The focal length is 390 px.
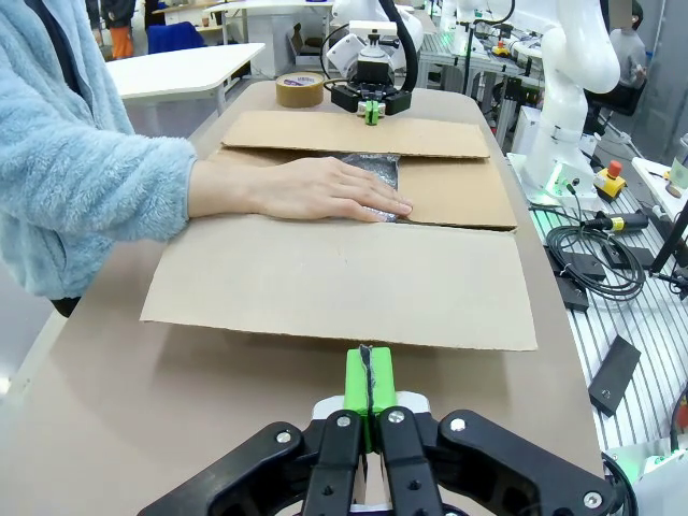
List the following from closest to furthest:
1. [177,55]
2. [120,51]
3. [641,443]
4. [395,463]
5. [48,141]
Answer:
[395,463], [48,141], [641,443], [177,55], [120,51]

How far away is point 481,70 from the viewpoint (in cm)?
202.5

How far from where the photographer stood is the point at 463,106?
2.873ft

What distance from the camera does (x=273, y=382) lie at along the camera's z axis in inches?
13.96

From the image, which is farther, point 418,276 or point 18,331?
point 18,331

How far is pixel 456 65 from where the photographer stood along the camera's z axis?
79.44 inches

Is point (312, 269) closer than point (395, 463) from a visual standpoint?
No

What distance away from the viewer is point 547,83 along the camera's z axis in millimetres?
737

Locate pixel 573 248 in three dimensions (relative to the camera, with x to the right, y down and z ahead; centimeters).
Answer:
(47.2, -5.7, 72.6)

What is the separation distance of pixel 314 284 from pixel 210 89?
1066mm

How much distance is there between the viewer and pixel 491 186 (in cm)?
41.3

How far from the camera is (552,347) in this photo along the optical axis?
389 millimetres

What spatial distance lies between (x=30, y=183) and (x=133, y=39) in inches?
189.27

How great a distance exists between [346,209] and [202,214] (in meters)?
0.14

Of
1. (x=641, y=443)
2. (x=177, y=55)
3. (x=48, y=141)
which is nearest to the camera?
(x=48, y=141)

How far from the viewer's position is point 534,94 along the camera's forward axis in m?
2.51

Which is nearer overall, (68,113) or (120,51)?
(68,113)

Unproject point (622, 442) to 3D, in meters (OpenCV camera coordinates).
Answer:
(0.397, 0.242, 0.429)

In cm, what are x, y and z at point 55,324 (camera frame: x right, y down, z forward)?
(-133.0, 21.7, 139.0)

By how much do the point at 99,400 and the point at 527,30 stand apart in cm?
269.0

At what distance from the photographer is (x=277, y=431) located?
101 millimetres

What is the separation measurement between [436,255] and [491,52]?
241.4 cm

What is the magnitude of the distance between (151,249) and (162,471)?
30.1 centimetres
